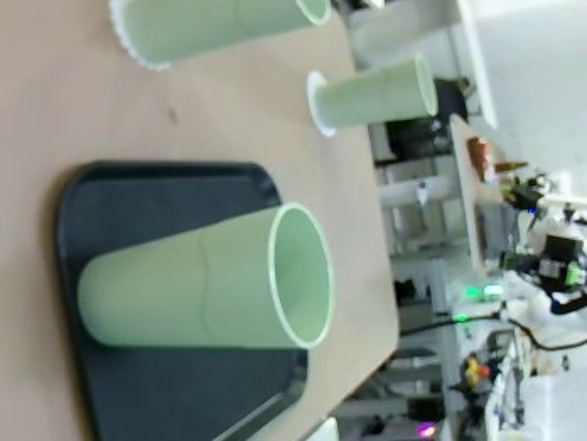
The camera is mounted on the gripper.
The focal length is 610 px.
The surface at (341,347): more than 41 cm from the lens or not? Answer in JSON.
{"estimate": true}

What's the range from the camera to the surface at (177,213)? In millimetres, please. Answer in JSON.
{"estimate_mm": 527}

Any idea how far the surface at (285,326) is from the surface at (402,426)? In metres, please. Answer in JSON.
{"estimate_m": 2.580}

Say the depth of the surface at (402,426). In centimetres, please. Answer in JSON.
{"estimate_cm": 270.1}

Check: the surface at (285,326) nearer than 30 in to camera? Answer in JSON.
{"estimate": true}

